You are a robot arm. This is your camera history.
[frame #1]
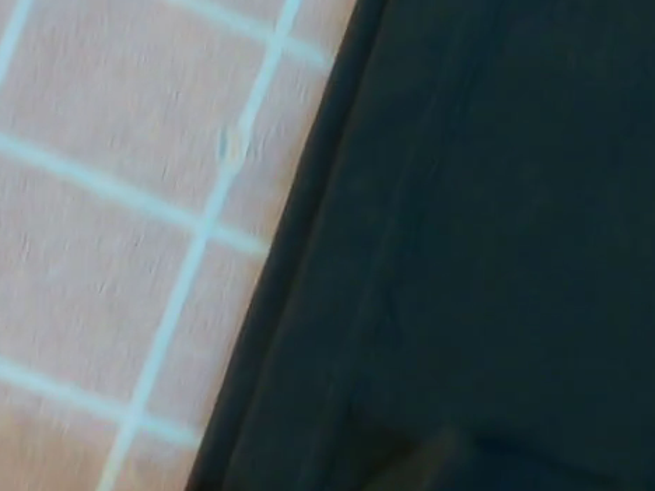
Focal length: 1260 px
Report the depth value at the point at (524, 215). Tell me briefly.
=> Around 0.262 meters.
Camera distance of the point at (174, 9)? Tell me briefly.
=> 0.249 meters from the camera.
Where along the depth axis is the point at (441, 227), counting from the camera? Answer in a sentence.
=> It's about 0.258 meters away.
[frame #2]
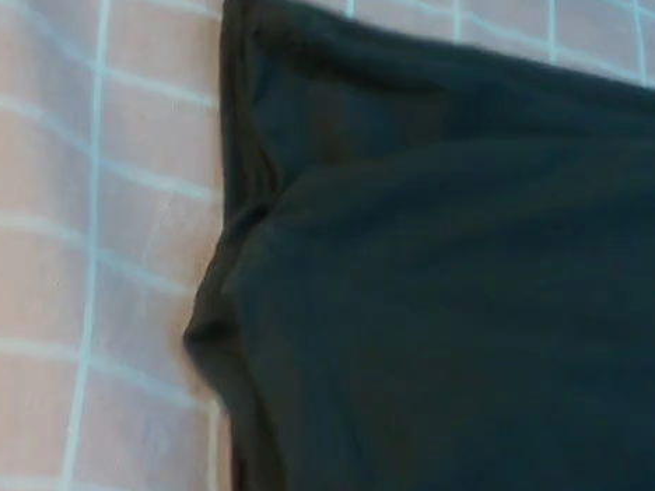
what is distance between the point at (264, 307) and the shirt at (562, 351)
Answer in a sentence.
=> I get 0.104 meters.
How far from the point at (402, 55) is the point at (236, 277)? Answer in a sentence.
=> That's roughly 0.123 meters.
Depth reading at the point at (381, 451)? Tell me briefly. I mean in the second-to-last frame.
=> Estimated at 0.252 meters.
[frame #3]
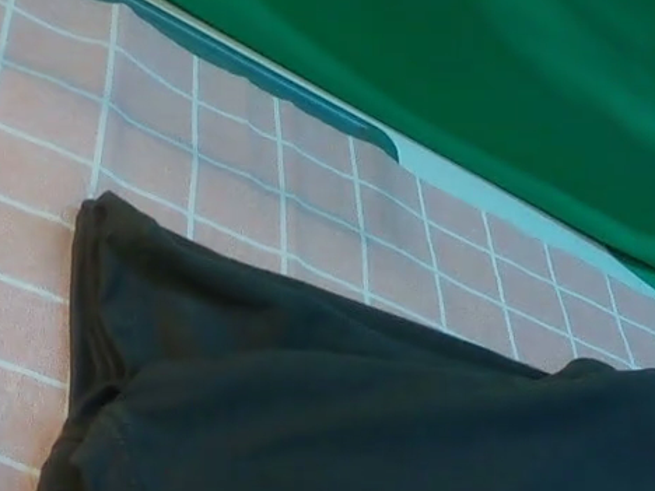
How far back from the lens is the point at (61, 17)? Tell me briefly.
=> Approximately 0.576 meters.
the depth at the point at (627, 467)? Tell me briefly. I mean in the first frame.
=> Approximately 0.263 meters.
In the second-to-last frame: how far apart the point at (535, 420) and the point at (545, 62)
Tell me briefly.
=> Estimated: 0.183 meters.
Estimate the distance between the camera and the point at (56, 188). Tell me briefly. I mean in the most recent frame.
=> Looks like 0.502 meters.
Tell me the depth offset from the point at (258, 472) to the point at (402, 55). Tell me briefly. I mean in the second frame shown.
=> by 0.100 meters
